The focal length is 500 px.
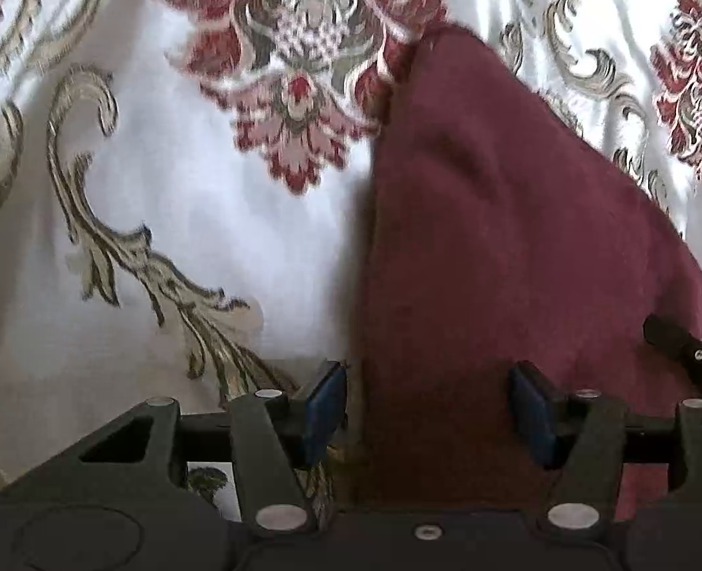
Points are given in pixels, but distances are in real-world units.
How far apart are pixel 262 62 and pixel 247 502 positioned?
7.16 inches

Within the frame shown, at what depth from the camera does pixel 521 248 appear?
193 mm

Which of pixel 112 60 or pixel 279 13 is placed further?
pixel 279 13

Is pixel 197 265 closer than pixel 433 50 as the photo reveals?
Yes

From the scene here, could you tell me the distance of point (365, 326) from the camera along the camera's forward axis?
18.0 centimetres

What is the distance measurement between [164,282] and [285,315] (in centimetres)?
4.5

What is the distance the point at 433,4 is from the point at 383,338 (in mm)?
185

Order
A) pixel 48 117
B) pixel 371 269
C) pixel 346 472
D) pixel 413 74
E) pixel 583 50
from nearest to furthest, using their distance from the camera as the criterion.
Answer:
1. pixel 48 117
2. pixel 346 472
3. pixel 371 269
4. pixel 413 74
5. pixel 583 50

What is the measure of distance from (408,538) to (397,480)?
0.098 meters

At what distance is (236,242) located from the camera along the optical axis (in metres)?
0.178

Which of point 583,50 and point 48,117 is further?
point 583,50

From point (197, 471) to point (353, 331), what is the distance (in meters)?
0.081

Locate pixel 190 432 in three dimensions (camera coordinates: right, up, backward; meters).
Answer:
(-0.035, -0.031, -0.100)

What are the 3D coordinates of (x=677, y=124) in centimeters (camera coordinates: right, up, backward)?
(27.0, 13.5, -33.5)

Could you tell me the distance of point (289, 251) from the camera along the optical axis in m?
0.189

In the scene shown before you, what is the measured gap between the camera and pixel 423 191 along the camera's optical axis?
192 mm

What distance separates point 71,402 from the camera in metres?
0.124

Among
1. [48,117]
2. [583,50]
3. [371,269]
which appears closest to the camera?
[48,117]

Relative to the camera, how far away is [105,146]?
0.491 ft

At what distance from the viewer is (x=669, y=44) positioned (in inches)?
12.64

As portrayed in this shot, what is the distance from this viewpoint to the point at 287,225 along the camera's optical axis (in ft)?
0.631

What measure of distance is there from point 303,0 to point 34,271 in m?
0.163

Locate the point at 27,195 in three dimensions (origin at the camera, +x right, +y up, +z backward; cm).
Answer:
(-9.8, 2.4, -12.4)
